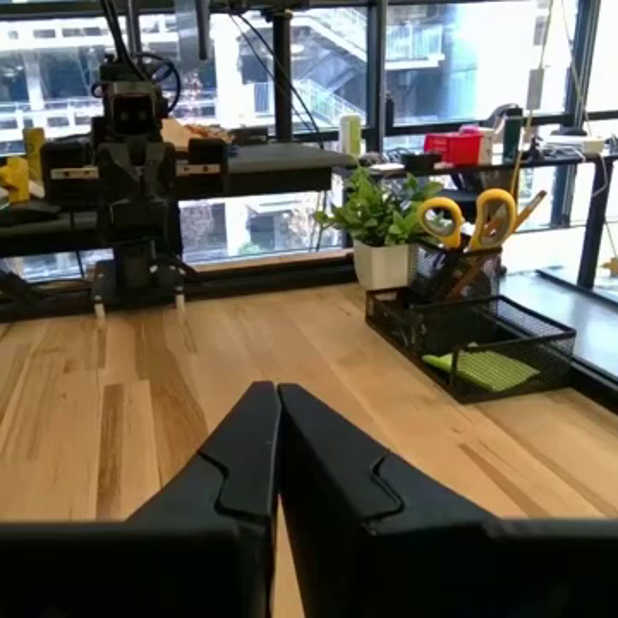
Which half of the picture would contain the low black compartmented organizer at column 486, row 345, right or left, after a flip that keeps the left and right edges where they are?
right

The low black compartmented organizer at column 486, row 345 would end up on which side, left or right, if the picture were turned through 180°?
left

